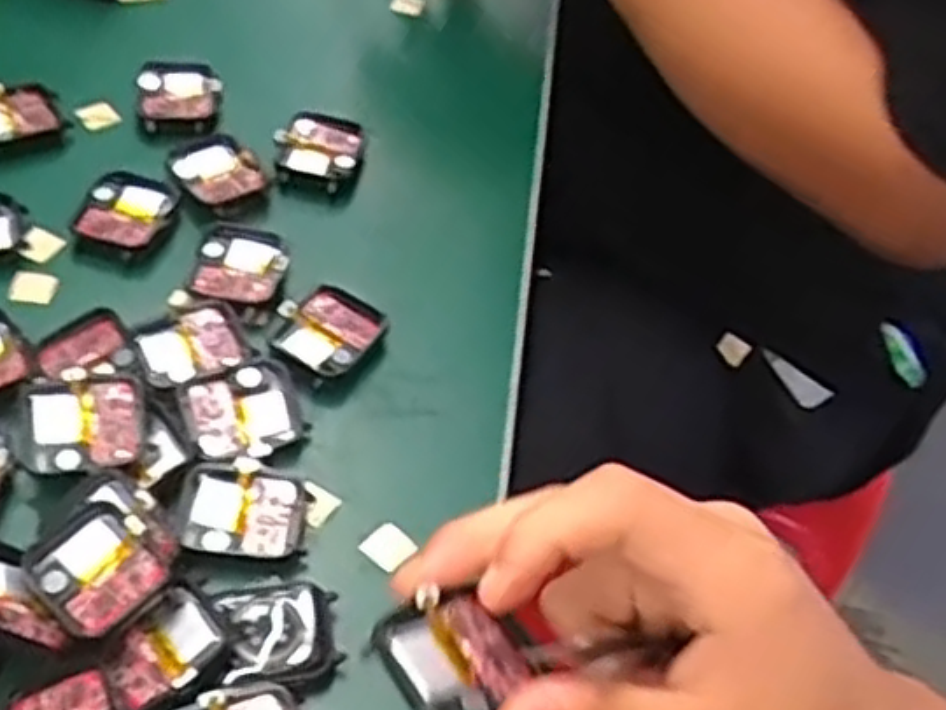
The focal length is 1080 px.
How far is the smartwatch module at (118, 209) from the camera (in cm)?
46.3
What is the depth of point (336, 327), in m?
0.430
